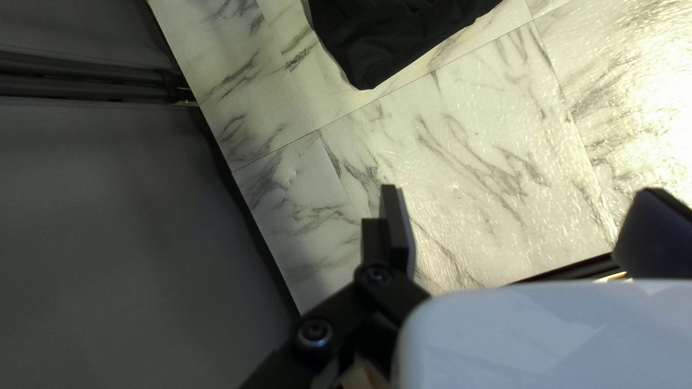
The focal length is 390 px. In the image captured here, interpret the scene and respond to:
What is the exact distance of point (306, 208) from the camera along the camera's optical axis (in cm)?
59.4

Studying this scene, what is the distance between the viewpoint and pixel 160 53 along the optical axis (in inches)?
23.52

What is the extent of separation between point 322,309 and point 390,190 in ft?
0.183

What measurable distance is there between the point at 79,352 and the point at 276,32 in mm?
445

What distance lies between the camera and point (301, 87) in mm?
560

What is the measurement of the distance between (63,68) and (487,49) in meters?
0.492

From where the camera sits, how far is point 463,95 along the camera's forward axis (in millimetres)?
511

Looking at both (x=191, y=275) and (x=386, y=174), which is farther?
(x=386, y=174)

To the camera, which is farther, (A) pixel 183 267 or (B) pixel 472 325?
(A) pixel 183 267

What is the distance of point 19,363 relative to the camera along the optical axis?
299 mm

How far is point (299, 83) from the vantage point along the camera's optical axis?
1.834 ft

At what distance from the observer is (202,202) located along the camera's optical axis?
56.4 cm

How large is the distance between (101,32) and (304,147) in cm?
29.9

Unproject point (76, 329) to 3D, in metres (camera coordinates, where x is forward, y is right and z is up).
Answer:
(0.345, -0.237, -0.108)

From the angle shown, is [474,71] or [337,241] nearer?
[474,71]

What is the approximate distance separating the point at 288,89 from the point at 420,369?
54.0 centimetres

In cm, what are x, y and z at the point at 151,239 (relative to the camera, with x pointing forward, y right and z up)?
(45.9, -22.7, -3.9)

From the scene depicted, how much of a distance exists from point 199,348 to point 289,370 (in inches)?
16.27

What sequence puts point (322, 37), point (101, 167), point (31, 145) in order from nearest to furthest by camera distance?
point (31, 145) → point (101, 167) → point (322, 37)

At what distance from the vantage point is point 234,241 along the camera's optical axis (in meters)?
0.589

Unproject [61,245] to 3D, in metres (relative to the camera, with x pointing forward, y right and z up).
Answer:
(0.364, -0.264, -0.037)

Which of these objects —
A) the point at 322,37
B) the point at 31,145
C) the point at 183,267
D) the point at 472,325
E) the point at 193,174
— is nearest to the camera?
the point at 472,325

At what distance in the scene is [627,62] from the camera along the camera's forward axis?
0.460 m
